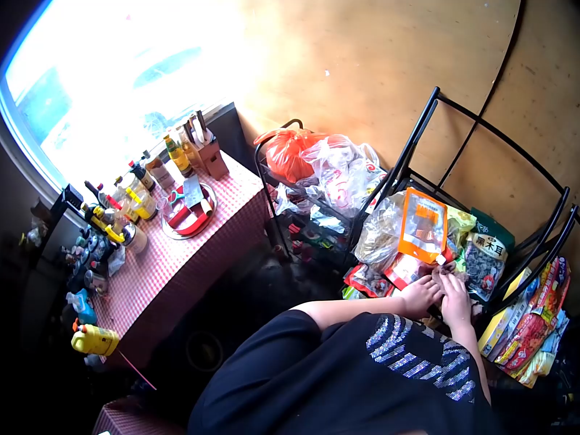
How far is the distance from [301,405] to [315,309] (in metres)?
0.234

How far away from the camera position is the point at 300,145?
0.719 m

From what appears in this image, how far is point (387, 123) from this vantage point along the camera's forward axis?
627mm

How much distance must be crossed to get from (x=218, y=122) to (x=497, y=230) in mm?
1499

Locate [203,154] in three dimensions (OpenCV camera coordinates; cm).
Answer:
(-36.4, -26.0, 85.9)

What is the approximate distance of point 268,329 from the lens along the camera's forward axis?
29.3 cm

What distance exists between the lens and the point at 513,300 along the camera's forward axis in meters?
0.371

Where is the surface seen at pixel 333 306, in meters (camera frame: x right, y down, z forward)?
(0.080, 0.166, 0.389)

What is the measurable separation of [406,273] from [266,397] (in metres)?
0.487

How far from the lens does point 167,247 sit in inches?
32.81

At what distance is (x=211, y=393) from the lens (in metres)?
0.166

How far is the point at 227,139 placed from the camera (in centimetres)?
131.8

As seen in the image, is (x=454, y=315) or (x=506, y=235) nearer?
(x=454, y=315)

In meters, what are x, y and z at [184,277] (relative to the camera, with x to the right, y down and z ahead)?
(-0.439, 0.239, 0.822)

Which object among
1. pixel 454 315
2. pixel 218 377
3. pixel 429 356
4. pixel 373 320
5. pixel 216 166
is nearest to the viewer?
pixel 218 377

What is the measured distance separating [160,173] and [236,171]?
376 millimetres

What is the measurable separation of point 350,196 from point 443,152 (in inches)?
13.16

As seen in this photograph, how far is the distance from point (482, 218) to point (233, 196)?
93.1cm

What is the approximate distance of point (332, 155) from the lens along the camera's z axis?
25.57 inches

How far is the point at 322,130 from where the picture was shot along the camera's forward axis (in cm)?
85.7

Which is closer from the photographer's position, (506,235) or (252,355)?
(252,355)

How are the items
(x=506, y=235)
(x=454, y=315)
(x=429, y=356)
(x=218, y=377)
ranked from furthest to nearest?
(x=506, y=235) → (x=454, y=315) → (x=429, y=356) → (x=218, y=377)

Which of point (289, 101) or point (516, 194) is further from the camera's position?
point (289, 101)
